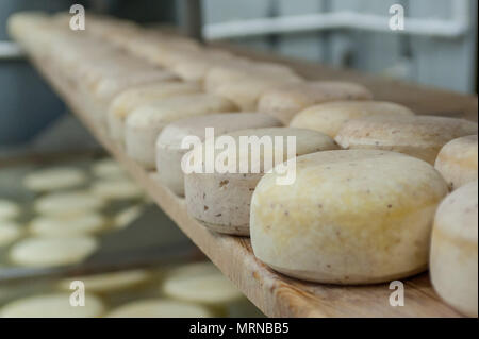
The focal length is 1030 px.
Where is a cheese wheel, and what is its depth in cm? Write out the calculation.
Location: (348, 218)
Edges: (252, 231), (446, 192)
Apparent size = √((446 - 252)² + (231 - 192)²) = 198 px
Real size ≈ 20.0 cm
Distance = focal length × real size / apparent size = 1030 × 20.0 / 198 = 104.0 cm
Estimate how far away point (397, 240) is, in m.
1.034
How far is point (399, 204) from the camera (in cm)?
103.5
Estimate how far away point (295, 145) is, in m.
1.246
